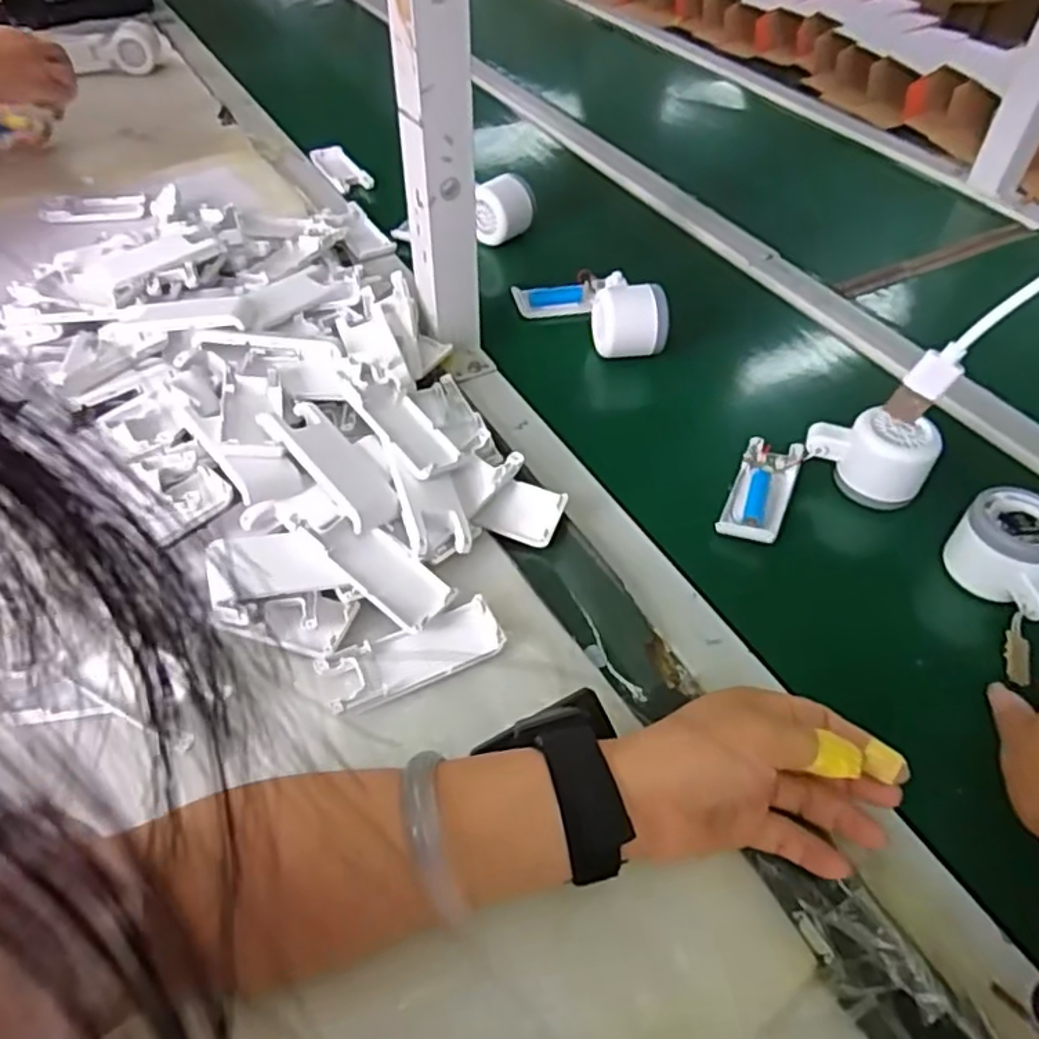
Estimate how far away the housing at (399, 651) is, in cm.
44.4
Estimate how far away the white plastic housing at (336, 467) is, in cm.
49.1
